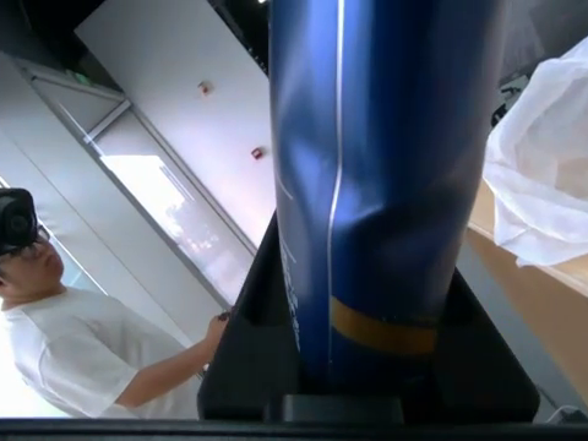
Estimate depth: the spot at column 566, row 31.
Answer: Maybe 69.1 centimeters.
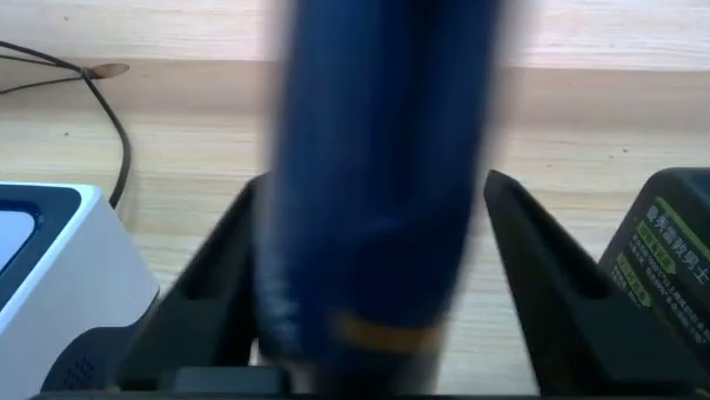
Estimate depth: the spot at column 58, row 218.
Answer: Maybe 13.9 centimeters.
